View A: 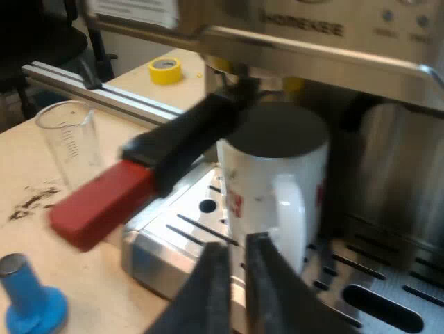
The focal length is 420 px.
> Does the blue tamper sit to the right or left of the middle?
left
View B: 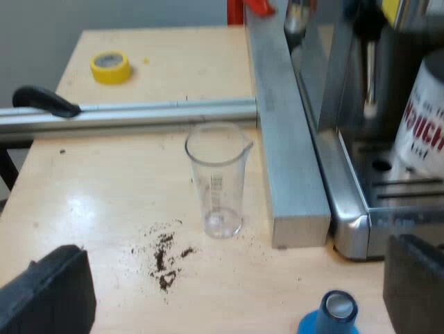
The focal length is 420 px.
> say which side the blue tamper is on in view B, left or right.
right
